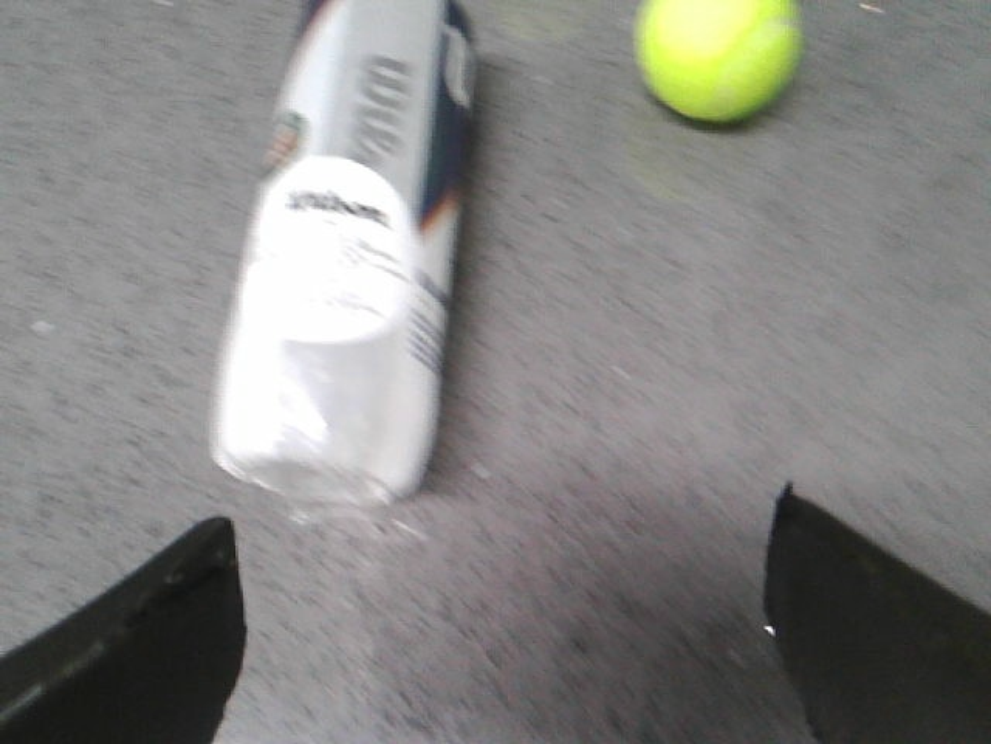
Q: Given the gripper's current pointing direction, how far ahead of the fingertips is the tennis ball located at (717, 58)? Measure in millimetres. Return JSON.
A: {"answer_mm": 248}
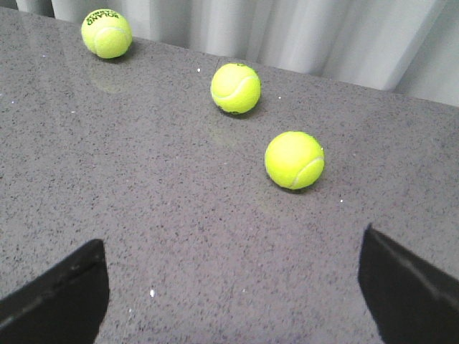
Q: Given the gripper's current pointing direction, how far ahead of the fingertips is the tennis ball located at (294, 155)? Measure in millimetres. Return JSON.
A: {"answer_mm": 264}
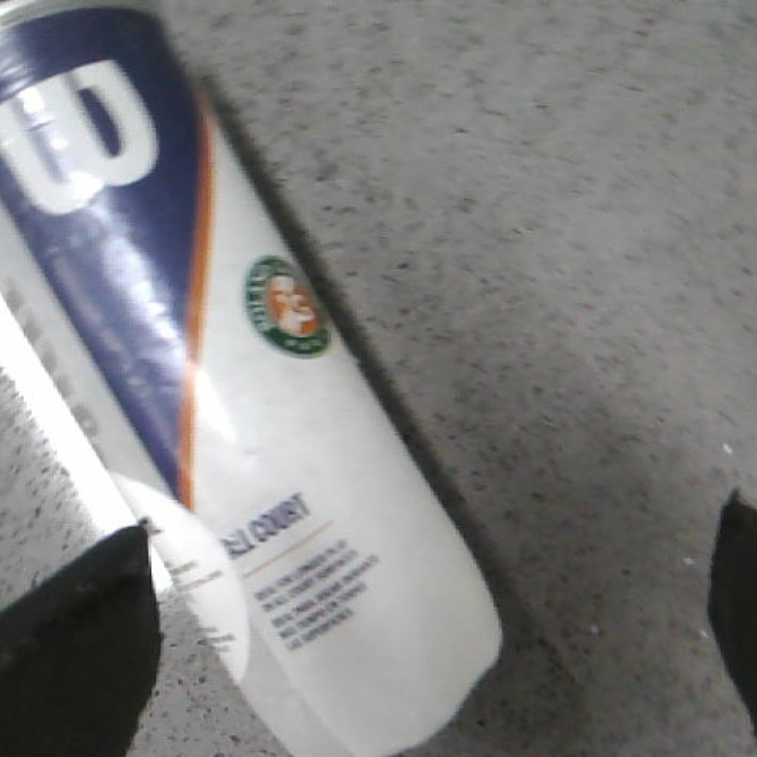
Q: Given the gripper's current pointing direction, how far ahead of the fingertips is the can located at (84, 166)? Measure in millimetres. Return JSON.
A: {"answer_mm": 76}
